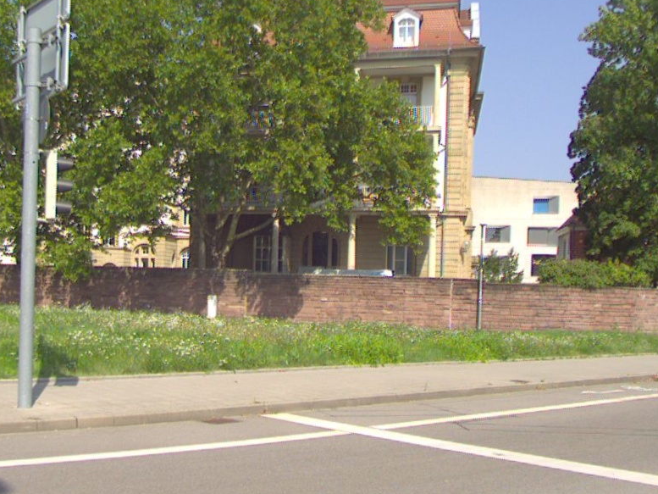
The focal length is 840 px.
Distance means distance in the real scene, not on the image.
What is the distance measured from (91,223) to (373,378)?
109ft

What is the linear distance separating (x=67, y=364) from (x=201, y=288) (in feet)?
87.3

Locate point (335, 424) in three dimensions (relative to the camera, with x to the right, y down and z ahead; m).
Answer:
(0.06, 2.16, 10.65)

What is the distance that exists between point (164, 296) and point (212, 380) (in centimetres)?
2699

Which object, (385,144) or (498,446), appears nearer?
(498,446)

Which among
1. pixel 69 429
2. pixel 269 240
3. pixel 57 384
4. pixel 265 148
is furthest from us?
pixel 269 240

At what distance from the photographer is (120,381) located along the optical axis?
41.7 ft

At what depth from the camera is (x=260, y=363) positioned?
626 inches

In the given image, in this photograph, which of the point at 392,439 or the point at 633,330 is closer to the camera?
the point at 392,439

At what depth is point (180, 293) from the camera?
39821 millimetres

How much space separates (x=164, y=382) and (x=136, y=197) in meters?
25.4

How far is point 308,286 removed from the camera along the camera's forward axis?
38.9 m

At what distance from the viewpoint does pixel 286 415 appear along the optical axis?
11.3 meters

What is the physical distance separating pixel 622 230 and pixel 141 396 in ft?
190

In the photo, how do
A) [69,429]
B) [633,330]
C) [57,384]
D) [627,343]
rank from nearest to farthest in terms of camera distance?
[69,429] → [57,384] → [627,343] → [633,330]

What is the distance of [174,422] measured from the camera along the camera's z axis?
10207mm

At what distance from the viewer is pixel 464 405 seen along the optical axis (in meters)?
13.4

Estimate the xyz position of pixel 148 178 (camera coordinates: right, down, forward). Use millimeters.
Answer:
(-7551, -2764, 34573)

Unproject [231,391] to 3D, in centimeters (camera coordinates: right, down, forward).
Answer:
(-147, 209, 1251)

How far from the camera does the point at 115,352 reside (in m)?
14.0

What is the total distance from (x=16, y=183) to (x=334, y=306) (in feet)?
53.2

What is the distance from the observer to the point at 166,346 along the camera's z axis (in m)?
15.6
